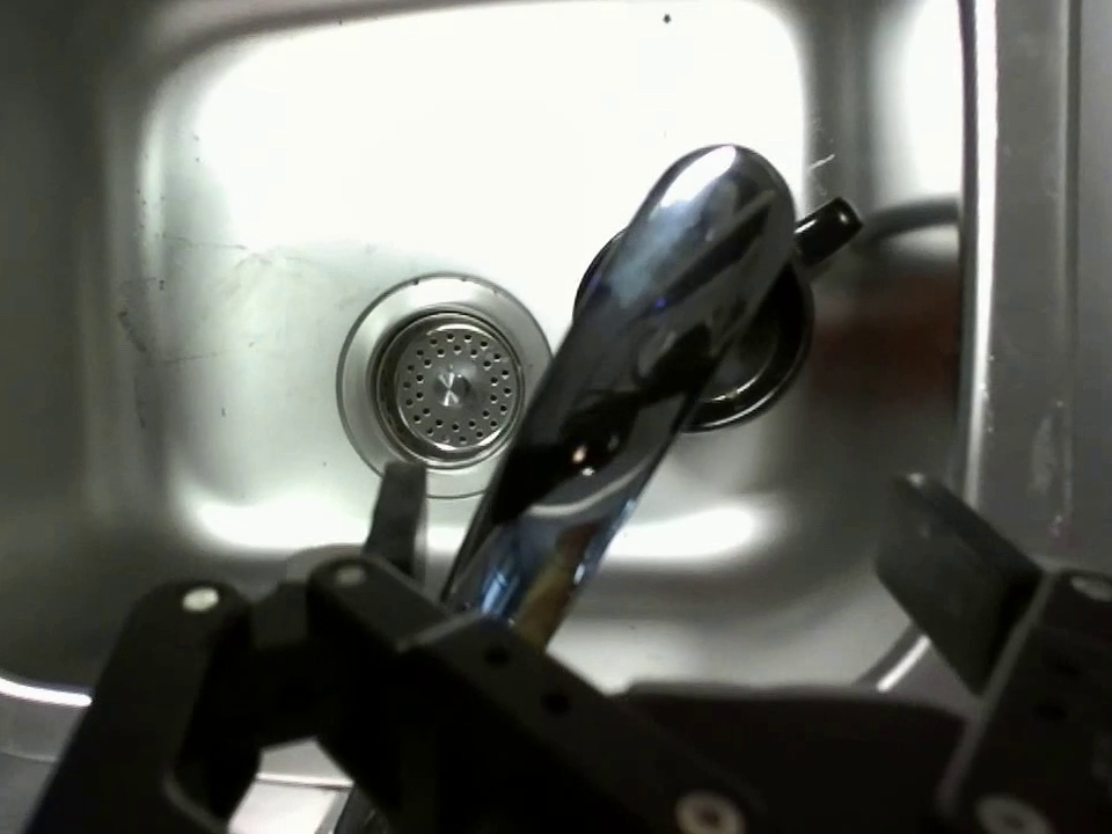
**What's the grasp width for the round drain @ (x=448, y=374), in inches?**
Probably around 3.2 inches.

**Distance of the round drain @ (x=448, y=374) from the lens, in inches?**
The camera is 18.5 inches from the round drain @ (x=448, y=374).

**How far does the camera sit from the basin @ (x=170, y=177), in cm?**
Roughly 48.4 centimetres.

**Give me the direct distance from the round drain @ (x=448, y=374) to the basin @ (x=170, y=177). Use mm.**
Just about 195 millimetres.

